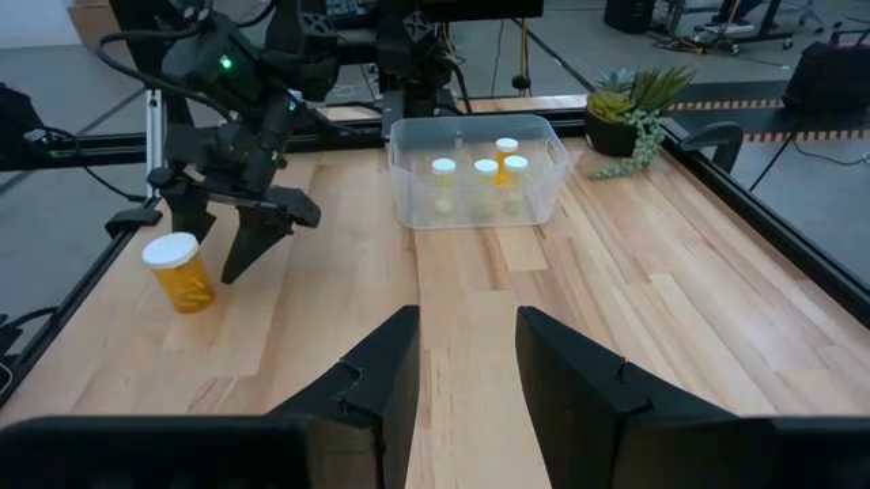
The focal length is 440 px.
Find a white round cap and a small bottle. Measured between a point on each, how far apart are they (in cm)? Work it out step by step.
White round cap: pixel (173, 249), depth ~ 39.4 cm
Small bottle: pixel (514, 162), depth ~ 50.3 cm
Difference in the image plane ~ 34.2 cm
Depth difference = 50.3 - 39.4 = 10.9 cm
Distance = sqrt(difference in the image plane**2 + depth difference**2) = sqrt(34.2**2 + 10.9**2) = 35.9 cm
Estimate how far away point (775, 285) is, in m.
0.432
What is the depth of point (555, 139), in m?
0.520
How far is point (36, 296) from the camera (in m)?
0.460
